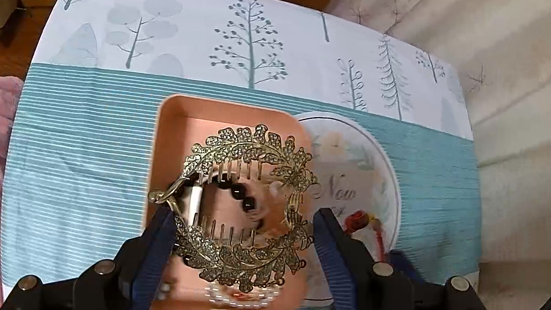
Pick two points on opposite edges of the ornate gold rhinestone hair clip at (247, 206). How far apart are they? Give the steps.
Actual span ≈ 7.4 cm
Endpoints: (187, 264), (305, 151)
Span in pixels = √((305 − 187)² + (264 − 151)²) = 163 px
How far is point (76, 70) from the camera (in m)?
0.24
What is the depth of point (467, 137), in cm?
37.2
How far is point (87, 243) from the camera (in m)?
0.21
